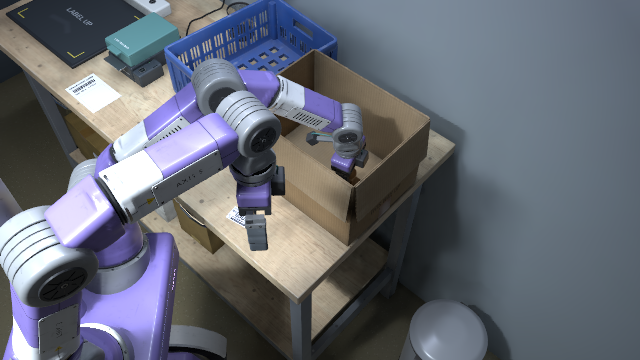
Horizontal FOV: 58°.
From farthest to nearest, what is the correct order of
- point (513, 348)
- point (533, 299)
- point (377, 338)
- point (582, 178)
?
point (377, 338) > point (513, 348) > point (533, 299) > point (582, 178)

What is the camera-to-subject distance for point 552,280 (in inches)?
66.52

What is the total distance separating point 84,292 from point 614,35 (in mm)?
1183

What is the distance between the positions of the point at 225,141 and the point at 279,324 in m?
1.36

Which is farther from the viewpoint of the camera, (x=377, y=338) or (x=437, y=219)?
(x=377, y=338)

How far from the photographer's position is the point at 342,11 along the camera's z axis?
5.337 feet

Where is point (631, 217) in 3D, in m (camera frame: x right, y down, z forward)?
(0.736, 0.089, 1.358)

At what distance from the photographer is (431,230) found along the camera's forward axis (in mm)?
1972

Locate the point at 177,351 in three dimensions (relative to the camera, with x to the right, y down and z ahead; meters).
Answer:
(-0.467, 0.562, 1.882)

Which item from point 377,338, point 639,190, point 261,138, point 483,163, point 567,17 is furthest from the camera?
point 377,338

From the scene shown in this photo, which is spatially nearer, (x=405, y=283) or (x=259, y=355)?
(x=259, y=355)

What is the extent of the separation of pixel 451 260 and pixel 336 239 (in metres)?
0.72

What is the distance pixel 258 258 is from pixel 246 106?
2.285ft

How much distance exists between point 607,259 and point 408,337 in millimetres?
679

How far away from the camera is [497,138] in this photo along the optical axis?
1505mm

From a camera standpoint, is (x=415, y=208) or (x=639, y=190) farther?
(x=415, y=208)

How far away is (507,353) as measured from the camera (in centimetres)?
210.5

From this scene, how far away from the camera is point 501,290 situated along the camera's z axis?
1.90 m

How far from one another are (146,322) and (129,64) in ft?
2.84

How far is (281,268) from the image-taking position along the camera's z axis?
1.37 meters

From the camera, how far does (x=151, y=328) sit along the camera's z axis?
113.9 centimetres

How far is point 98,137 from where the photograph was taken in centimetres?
219.9

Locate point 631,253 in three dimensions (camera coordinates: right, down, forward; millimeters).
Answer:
(771, 182, 1423)
